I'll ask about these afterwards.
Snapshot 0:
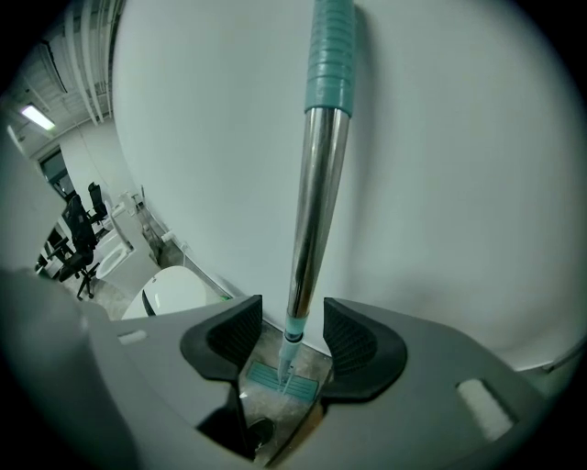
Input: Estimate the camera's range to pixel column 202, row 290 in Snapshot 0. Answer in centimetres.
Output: 37.2
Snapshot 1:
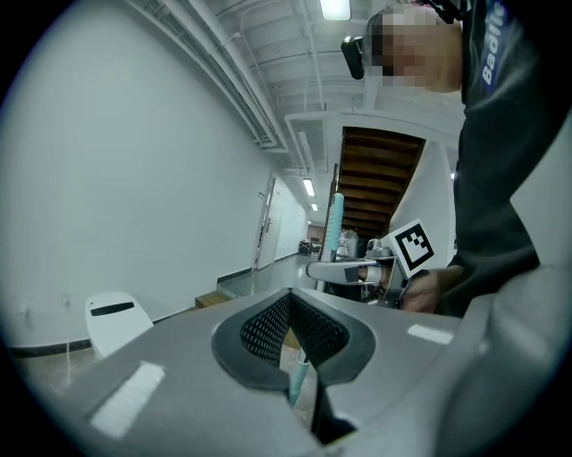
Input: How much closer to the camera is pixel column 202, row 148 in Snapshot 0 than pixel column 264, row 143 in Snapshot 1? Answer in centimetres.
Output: 176.3
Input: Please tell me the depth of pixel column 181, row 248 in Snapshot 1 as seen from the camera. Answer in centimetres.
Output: 108.9
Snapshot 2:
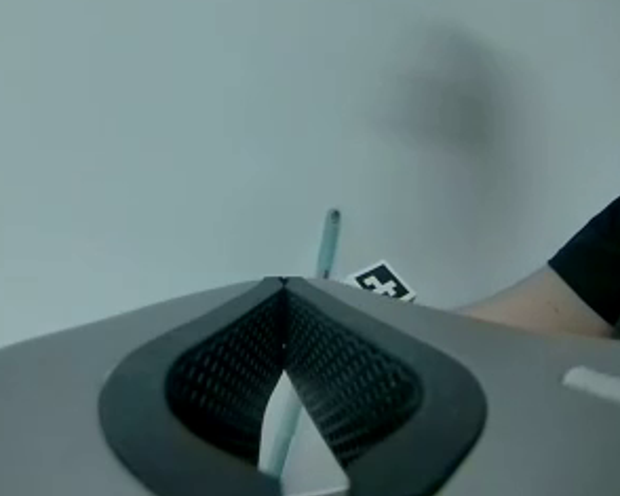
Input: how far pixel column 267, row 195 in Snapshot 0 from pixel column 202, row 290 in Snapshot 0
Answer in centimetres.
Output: 40.4
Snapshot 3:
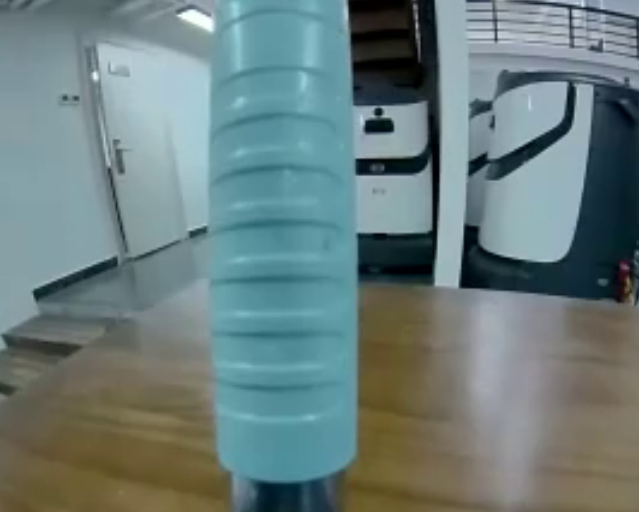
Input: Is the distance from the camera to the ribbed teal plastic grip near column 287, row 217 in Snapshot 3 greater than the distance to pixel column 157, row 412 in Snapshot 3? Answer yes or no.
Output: no
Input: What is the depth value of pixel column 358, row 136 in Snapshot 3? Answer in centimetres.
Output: 203.5
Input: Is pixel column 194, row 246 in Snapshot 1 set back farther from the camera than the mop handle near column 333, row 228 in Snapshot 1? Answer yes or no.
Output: yes
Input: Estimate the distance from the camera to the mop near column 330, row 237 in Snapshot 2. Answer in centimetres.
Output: 54.5
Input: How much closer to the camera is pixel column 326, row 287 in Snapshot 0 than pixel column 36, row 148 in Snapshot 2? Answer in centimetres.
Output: 14.2
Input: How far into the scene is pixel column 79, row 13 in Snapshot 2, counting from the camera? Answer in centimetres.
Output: 28.1
